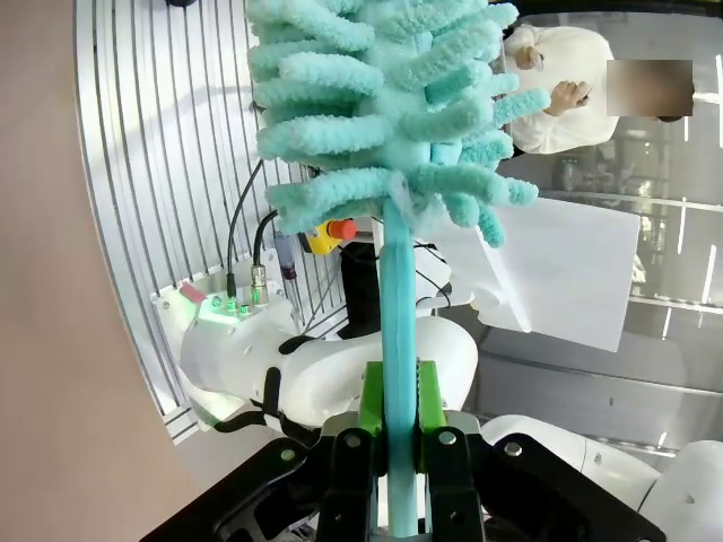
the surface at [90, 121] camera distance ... 41.2 cm
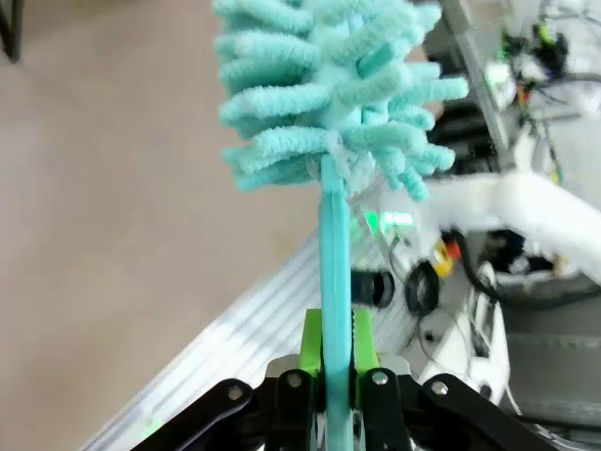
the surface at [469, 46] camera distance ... 142.9 cm
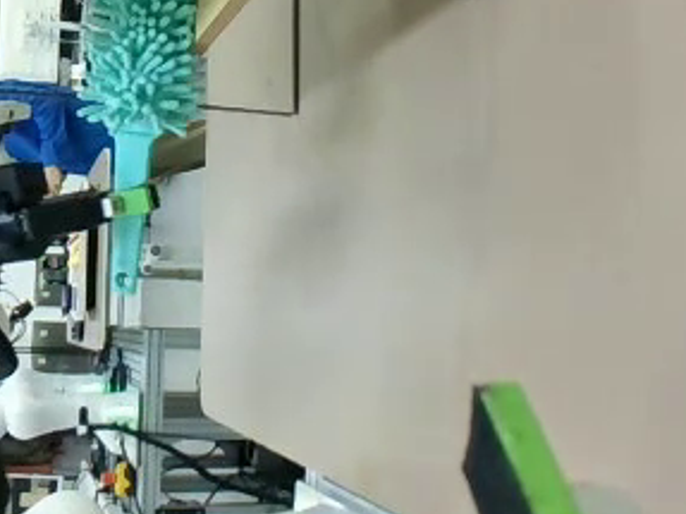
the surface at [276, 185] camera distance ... 97.2 cm
